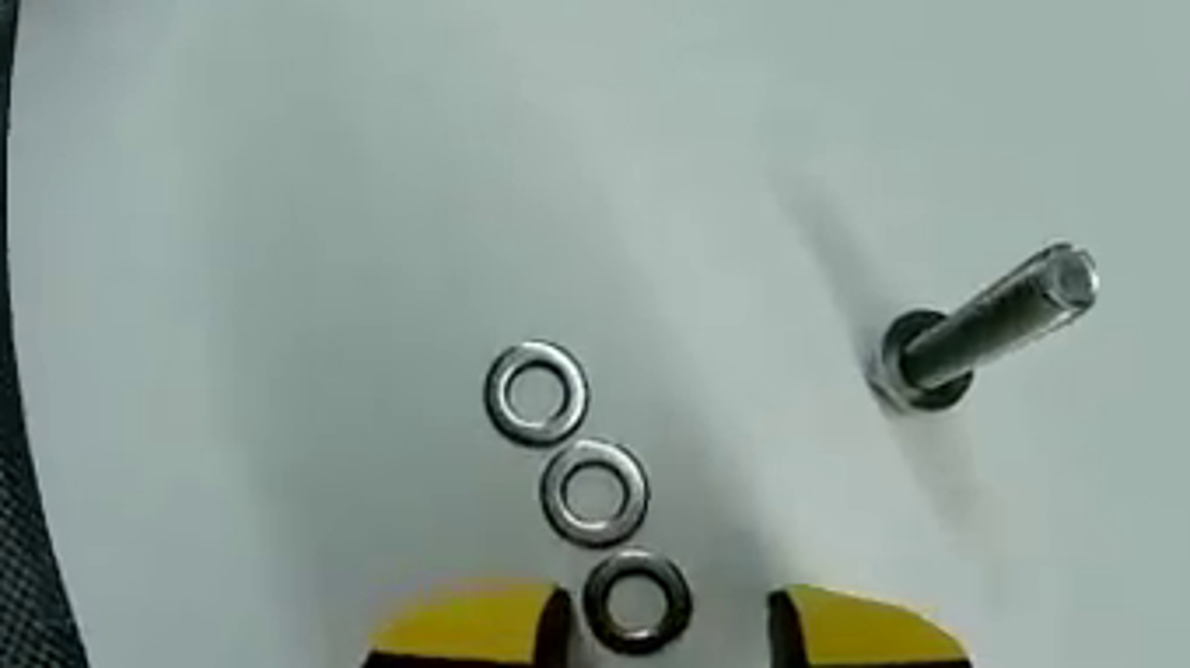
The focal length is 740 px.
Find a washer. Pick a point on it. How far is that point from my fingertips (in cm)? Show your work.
Where the fingertips would meet: at (694, 571), depth ≈ 12.8 cm
Washer: at (586, 452), depth ≈ 13.3 cm
Ahead = object depth - fingertip depth = 13.3 - 12.8 = 0.5 cm
Right of the fingertips ≈ -2.0 cm
Down from the fingertips ≈ -2.2 cm
Total distance = √(ahead² + right² + down²) = √(0.5² + (-2.0)² + (-2.2)²) = 3.0 cm
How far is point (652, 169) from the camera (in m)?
0.152
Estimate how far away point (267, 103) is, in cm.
16.1
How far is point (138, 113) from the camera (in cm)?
16.3
